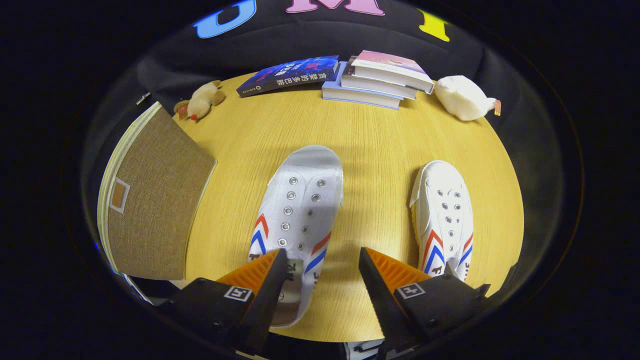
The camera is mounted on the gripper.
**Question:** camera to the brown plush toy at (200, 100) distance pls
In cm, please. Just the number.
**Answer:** 30.9

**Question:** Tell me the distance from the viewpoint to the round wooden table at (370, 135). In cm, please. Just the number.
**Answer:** 25.8

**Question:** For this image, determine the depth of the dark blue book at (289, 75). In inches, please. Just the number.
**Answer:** 11.2

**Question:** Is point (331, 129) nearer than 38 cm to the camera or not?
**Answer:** yes

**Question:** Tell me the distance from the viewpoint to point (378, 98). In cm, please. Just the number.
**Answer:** 27.4

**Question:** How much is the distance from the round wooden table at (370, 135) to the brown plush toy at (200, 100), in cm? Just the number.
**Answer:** 48.7

